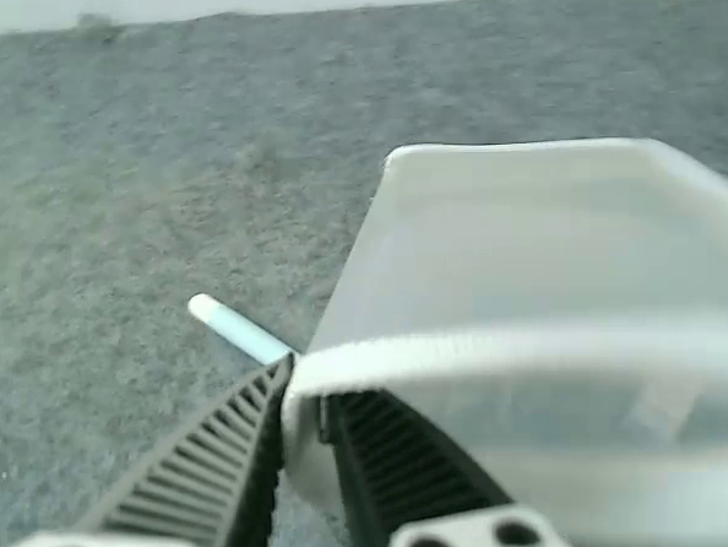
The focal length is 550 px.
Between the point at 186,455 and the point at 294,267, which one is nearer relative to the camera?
the point at 186,455

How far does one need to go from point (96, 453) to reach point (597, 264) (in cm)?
21.5

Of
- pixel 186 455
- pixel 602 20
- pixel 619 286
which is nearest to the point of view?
pixel 186 455

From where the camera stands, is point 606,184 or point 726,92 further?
point 726,92

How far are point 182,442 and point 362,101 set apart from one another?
302 mm

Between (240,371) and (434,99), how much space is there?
0.216 metres

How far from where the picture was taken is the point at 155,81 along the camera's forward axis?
0.391 meters

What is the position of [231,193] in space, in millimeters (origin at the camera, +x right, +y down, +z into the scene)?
(-76, -46, 314)

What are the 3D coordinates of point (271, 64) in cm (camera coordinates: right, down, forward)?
(-6.6, -14.8, 39.4)

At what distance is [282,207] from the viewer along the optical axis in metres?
0.306

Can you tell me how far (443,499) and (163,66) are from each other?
1.316 feet

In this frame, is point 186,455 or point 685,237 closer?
point 186,455

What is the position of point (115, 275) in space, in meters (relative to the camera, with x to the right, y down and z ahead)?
(-0.127, 0.001, 0.282)

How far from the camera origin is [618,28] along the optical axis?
0.387 metres

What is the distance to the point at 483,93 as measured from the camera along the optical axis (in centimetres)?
35.6

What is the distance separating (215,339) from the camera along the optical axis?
0.834 ft

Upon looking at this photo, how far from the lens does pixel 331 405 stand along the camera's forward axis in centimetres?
11.5

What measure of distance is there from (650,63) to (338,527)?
340 millimetres

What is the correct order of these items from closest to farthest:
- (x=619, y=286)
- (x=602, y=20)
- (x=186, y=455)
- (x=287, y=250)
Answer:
(x=186, y=455)
(x=619, y=286)
(x=287, y=250)
(x=602, y=20)

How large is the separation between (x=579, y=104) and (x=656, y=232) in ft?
0.488

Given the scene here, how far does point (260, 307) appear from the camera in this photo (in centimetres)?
26.4

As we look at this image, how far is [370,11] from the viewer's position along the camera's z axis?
0.423 meters

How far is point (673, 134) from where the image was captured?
1.052ft
